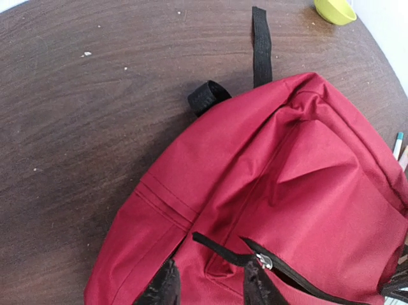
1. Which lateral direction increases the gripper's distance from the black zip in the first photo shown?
left
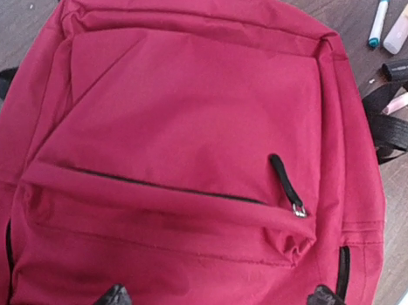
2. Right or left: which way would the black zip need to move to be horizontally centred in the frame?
left
